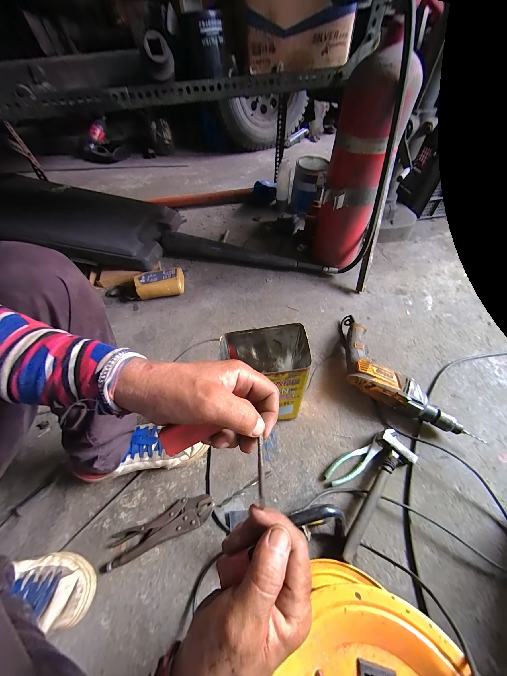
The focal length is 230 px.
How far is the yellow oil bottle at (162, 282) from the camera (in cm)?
85.6
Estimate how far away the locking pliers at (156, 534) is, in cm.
45.2
